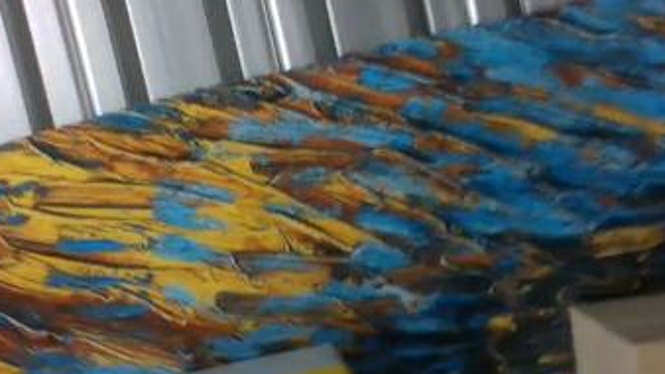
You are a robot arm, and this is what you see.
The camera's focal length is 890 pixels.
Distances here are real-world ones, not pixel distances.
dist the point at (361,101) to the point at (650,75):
12.0 centimetres
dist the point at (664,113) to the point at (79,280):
25.0 centimetres
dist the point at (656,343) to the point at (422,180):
10.6 centimetres
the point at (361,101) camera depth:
36.5 centimetres
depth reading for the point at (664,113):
38.0 centimetres
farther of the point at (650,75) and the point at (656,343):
the point at (650,75)
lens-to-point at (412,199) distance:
37.0 centimetres
